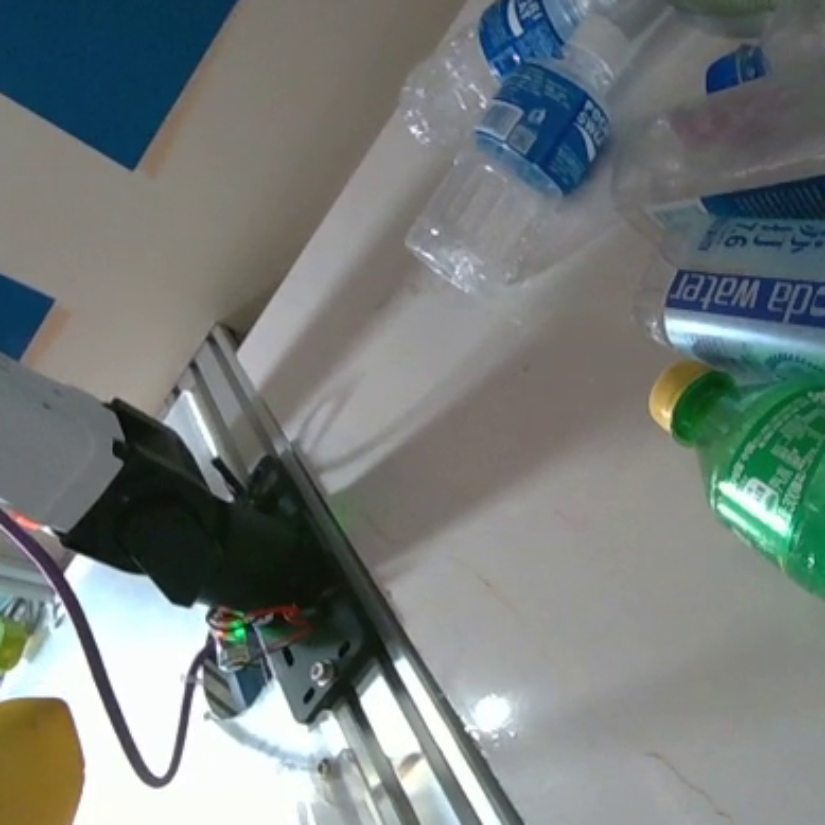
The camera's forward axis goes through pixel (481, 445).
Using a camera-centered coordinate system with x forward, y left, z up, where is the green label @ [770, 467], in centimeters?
(26.5, -9.2, -0.7)

